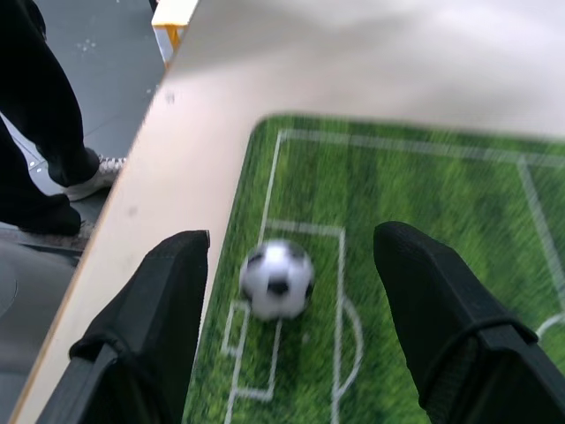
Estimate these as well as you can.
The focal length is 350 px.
point x=358, y=391 vs point x=36, y=200 farther:
Point x=36, y=200
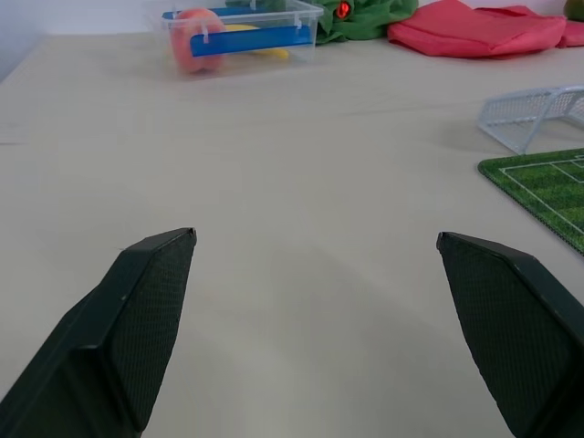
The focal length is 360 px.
point x=581, y=366 vs point x=27, y=58 farther:
Point x=27, y=58
